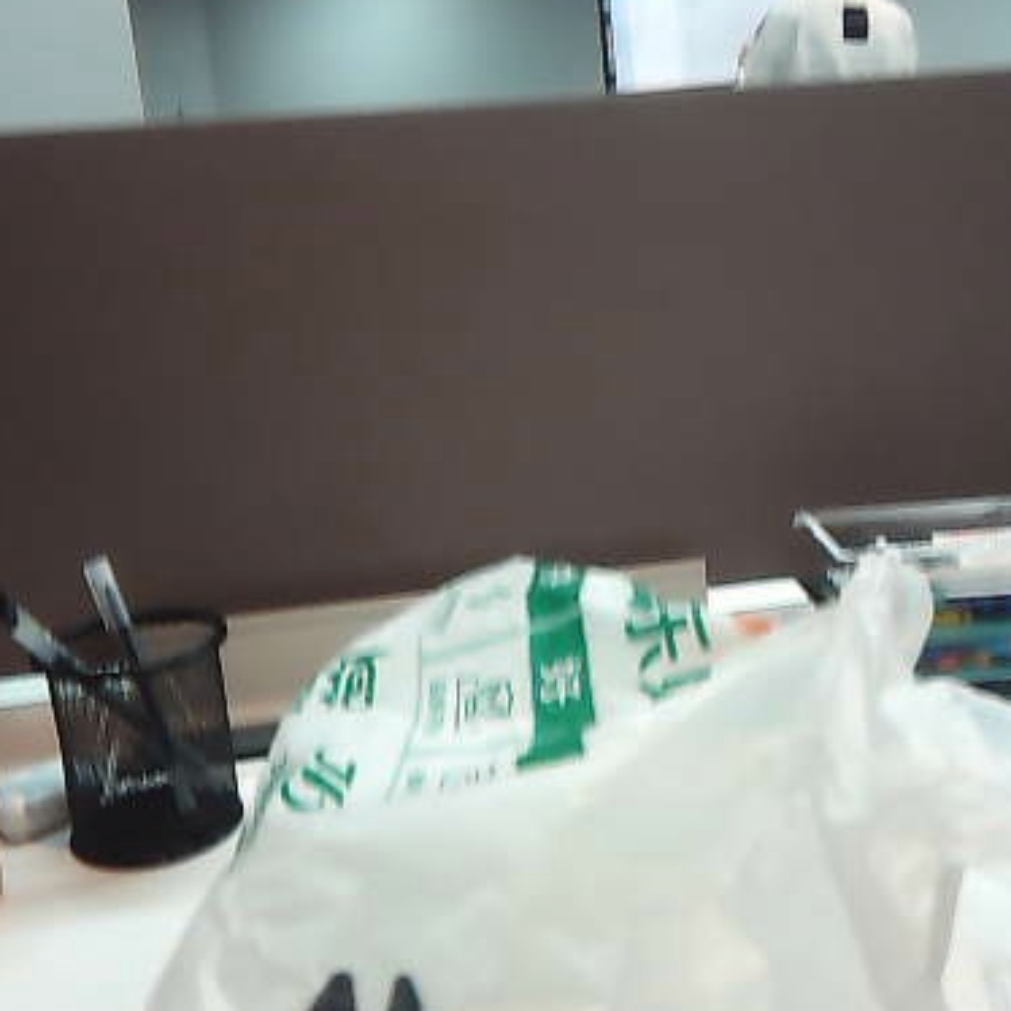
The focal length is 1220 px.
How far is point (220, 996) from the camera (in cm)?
33.0
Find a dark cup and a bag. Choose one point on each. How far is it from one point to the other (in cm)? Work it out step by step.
Dark cup: pixel (155, 798), depth ≈ 58.2 cm
Bag: pixel (660, 850), depth ≈ 33.4 cm
Gap across the image ≈ 20.8 cm
Depth gap = 58.2 - 33.4 = 24.8 cm
Straight-line distance = √(gap across the image² + depth gap²) = √(20.8² + 24.8²) = 32.4 cm
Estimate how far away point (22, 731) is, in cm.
73.8
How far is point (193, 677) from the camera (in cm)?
57.4
